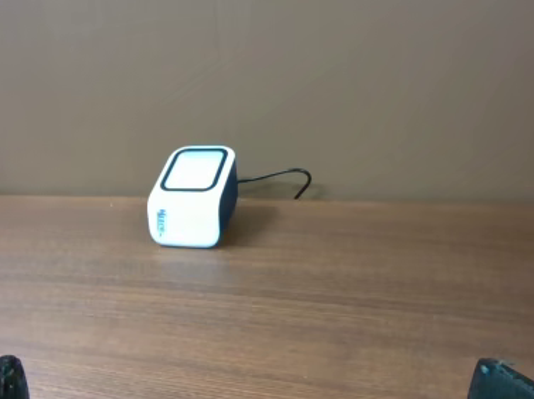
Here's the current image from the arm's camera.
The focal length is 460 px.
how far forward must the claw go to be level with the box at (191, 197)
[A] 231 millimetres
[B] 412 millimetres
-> B
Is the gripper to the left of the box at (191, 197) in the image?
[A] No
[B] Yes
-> A
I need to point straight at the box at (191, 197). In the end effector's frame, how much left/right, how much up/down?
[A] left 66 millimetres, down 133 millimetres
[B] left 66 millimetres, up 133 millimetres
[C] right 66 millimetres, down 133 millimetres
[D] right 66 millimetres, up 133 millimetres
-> A
